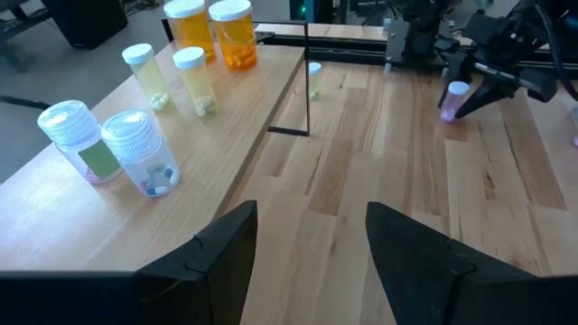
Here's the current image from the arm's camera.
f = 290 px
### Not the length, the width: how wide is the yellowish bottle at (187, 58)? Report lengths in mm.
23mm

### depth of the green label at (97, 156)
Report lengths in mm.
220mm

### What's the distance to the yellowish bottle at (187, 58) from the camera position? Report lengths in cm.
24.8cm

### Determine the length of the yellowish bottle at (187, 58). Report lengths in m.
0.063m

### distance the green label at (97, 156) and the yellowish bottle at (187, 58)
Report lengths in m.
0.107m

